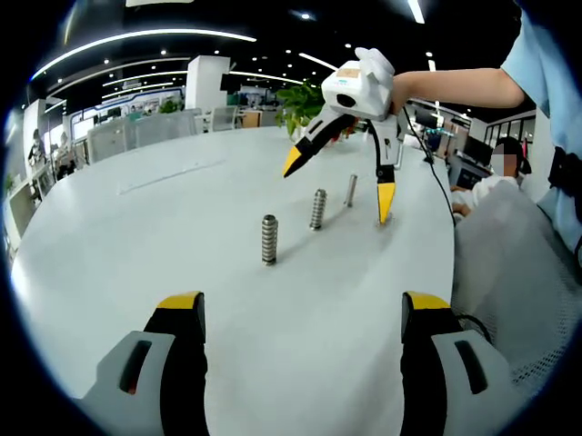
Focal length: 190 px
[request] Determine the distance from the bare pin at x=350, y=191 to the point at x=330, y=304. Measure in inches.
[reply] 8.3 inches.
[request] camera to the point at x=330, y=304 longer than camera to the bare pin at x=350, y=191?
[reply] Nope.
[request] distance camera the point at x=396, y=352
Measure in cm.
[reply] 11.9 centimetres.
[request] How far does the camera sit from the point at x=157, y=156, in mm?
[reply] 534 millimetres.
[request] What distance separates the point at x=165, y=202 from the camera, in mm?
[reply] 289 millimetres.
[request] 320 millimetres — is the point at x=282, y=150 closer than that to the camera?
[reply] Nope.
